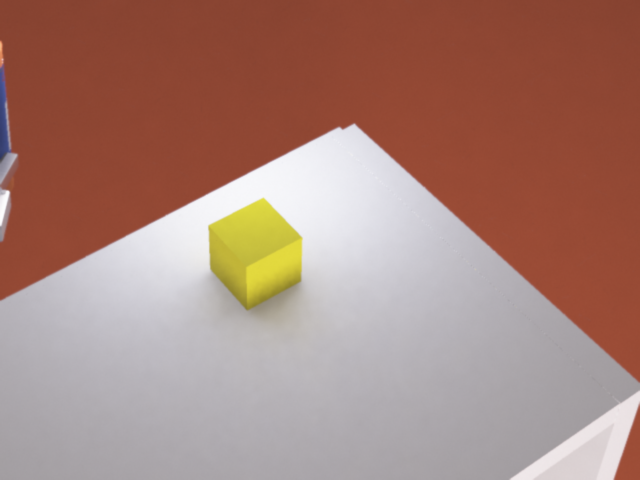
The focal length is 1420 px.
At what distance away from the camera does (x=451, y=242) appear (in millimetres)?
803

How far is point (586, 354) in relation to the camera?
0.752m

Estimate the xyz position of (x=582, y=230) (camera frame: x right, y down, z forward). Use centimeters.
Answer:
(47.7, -1.7, 258.6)

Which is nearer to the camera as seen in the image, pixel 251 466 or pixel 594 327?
pixel 251 466

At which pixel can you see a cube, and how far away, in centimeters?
[255, 253], 74.5 centimeters

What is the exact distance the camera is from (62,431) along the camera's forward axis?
711mm

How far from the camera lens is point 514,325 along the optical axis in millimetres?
765

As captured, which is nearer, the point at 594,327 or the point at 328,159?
the point at 328,159

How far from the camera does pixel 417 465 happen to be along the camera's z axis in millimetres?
704

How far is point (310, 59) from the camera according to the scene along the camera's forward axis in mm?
2877

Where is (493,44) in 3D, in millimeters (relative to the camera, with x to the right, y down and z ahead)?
(357, -402, 2925)

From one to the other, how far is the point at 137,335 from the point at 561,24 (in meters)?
2.355

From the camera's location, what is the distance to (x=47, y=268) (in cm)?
248.8

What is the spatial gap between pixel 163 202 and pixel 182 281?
1.837 metres

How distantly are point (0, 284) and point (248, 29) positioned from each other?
805mm

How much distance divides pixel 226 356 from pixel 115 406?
0.064m

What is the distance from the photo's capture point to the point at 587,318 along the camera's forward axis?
8.034 feet

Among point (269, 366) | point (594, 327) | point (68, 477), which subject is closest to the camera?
point (68, 477)
